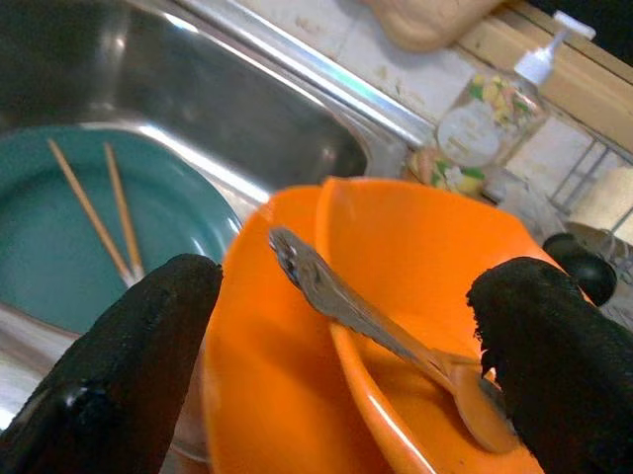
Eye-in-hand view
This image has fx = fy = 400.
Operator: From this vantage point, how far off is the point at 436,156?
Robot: The point at 436,156 sits about 41.0 centimeters away.
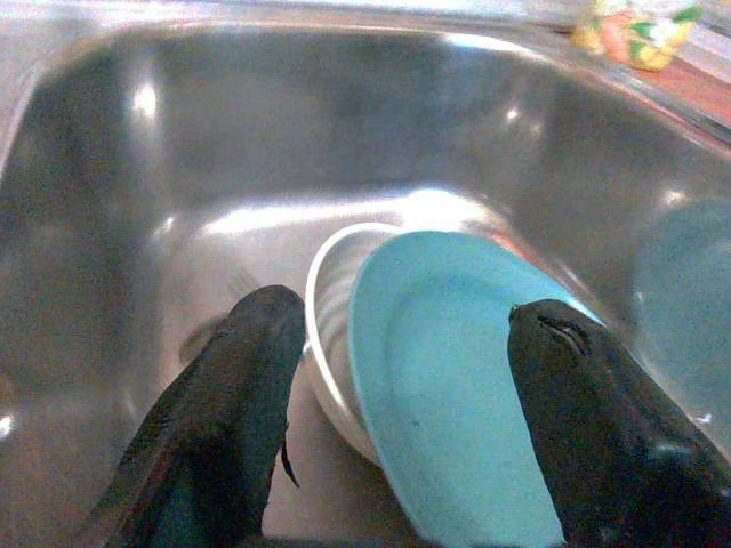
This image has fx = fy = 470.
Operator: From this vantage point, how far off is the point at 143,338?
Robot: The point at 143,338 sits about 26.4 centimeters away.
